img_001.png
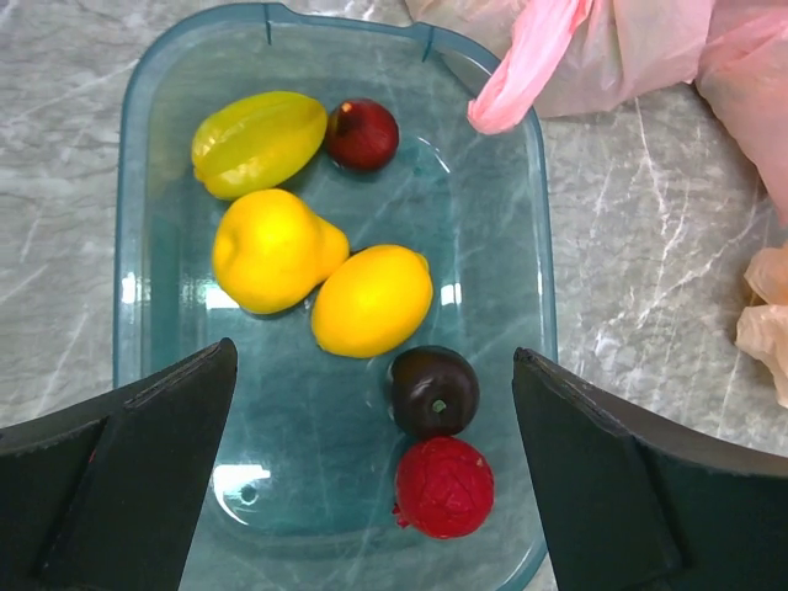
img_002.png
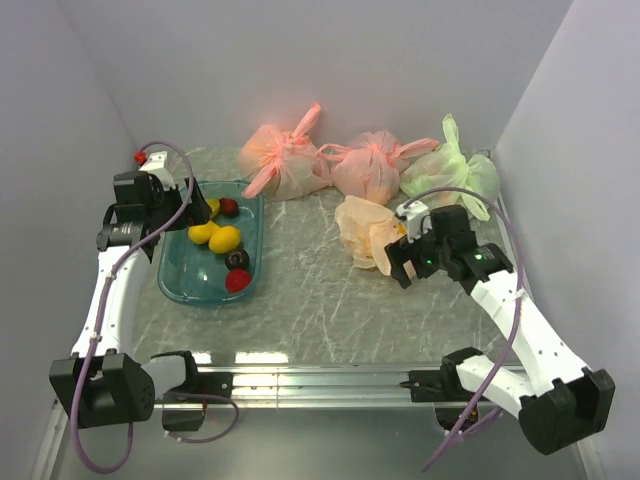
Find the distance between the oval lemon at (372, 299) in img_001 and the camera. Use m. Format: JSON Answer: {"value_m": 0.297}
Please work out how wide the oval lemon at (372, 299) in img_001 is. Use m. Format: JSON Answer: {"value_m": 0.077}
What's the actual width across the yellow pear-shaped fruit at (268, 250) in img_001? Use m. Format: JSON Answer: {"value_m": 0.072}
